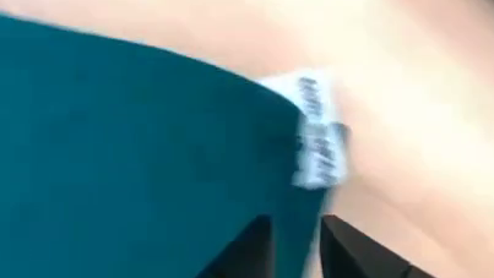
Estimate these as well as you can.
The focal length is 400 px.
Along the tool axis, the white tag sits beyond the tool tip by 8.0 cm.
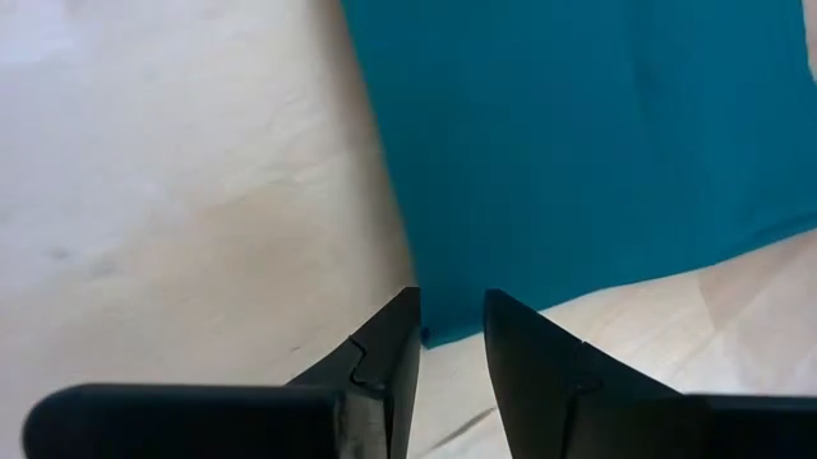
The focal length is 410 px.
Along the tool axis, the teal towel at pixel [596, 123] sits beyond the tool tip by 6.4 cm.
